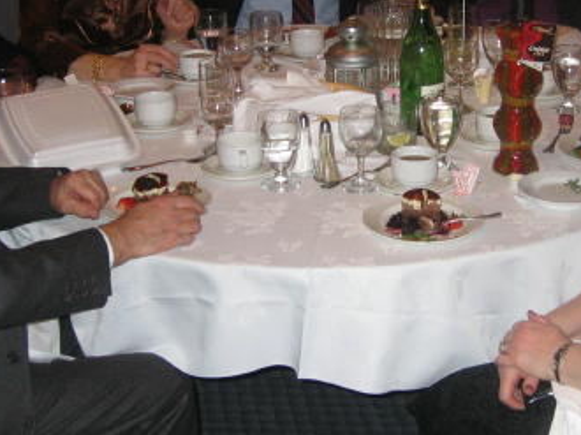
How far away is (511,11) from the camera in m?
3.18

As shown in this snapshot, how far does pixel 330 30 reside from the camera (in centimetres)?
319

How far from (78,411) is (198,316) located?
0.83 ft

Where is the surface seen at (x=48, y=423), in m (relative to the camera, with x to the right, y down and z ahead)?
(-0.40, 0.34, 1.83)

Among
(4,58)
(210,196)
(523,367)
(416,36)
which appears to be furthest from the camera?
(4,58)

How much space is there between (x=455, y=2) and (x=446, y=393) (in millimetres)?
2198

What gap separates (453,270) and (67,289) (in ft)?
2.11

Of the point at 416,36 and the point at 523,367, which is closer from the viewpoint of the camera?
the point at 523,367

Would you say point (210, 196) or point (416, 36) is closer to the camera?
point (210, 196)

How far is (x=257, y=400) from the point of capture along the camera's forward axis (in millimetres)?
2930

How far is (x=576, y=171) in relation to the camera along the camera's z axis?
2097mm

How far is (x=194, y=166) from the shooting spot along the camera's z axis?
2166 mm

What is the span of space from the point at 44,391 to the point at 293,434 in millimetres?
1061

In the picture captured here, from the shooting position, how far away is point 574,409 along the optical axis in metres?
1.56

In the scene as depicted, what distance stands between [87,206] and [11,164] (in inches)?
12.1

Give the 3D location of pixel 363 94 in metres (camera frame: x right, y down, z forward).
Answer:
(0.17, -0.29, 2.39)

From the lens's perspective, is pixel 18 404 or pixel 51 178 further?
pixel 51 178

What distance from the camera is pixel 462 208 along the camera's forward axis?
1.93 meters

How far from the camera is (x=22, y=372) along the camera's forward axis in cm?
174

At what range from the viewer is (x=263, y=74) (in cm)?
272

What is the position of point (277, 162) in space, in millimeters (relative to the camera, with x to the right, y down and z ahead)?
(-25, -107, 2038)

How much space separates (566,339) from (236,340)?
1.84ft

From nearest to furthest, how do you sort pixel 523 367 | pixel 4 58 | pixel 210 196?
pixel 523 367 < pixel 210 196 < pixel 4 58
